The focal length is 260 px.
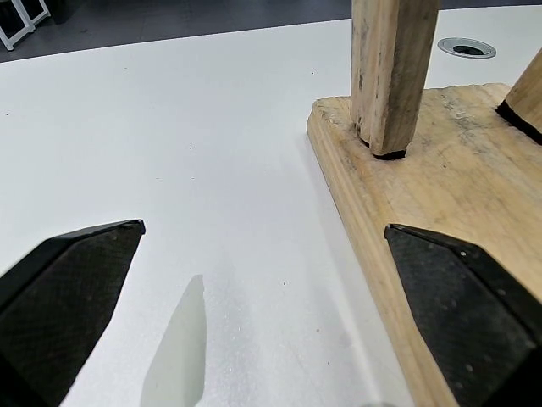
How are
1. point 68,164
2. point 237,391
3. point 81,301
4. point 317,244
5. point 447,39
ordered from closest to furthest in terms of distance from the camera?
point 81,301
point 237,391
point 317,244
point 68,164
point 447,39

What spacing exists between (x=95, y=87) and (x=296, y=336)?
282 mm

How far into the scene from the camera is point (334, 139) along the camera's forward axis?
151 mm

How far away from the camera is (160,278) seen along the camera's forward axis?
12.2 centimetres

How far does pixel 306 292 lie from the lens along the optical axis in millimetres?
116

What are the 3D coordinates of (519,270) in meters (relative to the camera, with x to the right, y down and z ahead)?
(0.099, 0.021, 0.102)

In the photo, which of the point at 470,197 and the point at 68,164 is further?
the point at 68,164

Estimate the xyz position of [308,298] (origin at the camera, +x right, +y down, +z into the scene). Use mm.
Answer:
(16, 36, 115)

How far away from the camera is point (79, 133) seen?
7.79 inches

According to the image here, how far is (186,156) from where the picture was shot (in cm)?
17.9

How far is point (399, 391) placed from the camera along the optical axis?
0.305 feet

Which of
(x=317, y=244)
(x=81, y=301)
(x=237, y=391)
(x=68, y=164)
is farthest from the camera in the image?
(x=68, y=164)

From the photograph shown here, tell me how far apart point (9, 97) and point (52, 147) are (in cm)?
11.9

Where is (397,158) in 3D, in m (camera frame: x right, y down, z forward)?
(0.069, -0.033, 0.142)

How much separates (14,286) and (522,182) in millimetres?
197

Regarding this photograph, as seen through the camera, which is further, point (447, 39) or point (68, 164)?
point (447, 39)

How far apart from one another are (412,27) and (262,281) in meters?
0.124

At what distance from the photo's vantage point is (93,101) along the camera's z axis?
0.227m

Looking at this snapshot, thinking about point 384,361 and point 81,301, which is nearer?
point 81,301

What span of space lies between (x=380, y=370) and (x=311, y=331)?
0.029 meters

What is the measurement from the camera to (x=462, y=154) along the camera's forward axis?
0.143 m

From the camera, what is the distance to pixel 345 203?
0.135 metres

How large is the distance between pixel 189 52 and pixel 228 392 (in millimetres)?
325
